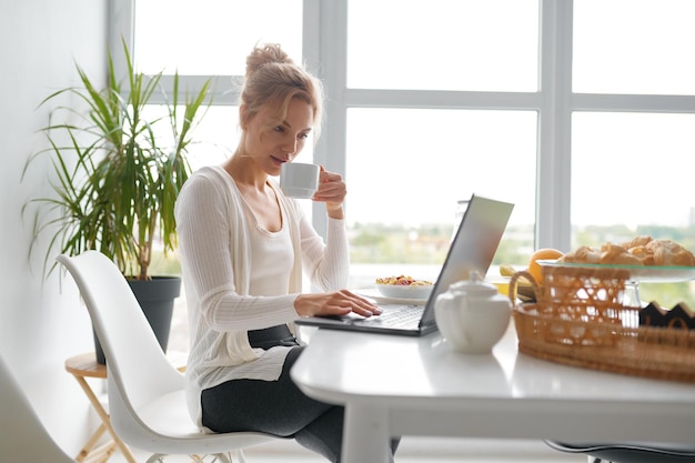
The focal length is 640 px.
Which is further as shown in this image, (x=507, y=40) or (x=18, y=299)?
(x=507, y=40)

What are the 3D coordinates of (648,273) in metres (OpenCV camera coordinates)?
(0.50, 0.07, 1.07)

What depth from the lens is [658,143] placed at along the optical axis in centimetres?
305

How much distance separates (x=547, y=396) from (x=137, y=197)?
1.95 meters

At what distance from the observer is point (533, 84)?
3.02m

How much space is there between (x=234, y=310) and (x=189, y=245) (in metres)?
0.20

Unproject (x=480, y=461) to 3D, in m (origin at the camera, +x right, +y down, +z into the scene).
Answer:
(0.57, 0.98, 2.73)

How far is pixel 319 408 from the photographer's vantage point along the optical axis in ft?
4.52

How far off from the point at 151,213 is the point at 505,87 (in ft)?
5.62

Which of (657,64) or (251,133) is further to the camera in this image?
(657,64)

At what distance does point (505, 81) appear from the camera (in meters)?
3.01

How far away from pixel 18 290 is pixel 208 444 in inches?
40.0

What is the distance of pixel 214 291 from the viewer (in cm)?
146

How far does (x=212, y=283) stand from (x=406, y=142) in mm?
1747

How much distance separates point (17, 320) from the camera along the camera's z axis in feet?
6.81

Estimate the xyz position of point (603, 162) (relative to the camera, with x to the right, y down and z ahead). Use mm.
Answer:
(1212, -326, 3033)

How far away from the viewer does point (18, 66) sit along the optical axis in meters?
2.03

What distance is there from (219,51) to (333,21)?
1.81 feet

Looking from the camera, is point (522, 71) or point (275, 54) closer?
point (275, 54)

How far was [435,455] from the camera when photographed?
2787mm

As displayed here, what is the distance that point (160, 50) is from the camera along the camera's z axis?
9.77ft
